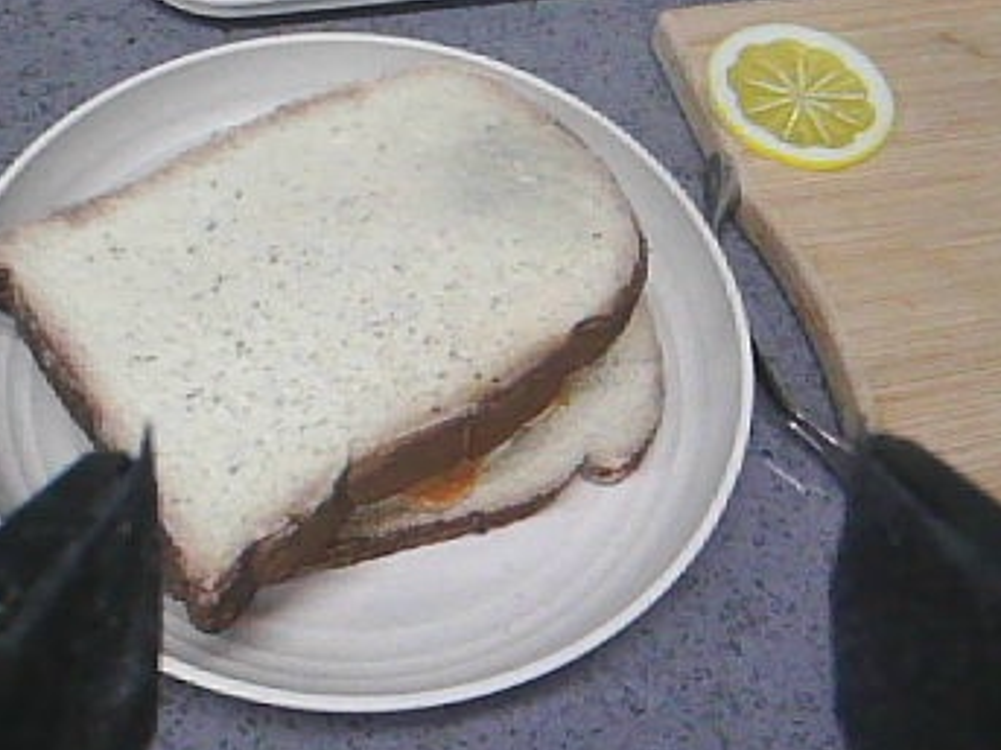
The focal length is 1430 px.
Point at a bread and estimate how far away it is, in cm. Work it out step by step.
Location: (331, 302)
Edges: (97, 440), (577, 140)
Span in the image = √((577 − 97)² + (440 − 140)²) = 566 px
Actual span ≈ 13.8 cm
Depth = focal length × actual span / span in the image = 1430 × 13.8 / 566 = 34.9 cm
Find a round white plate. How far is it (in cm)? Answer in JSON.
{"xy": [468, 617], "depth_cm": 33.1}
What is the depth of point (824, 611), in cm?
35.0
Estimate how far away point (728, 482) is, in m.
0.337
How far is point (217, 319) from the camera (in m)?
0.325
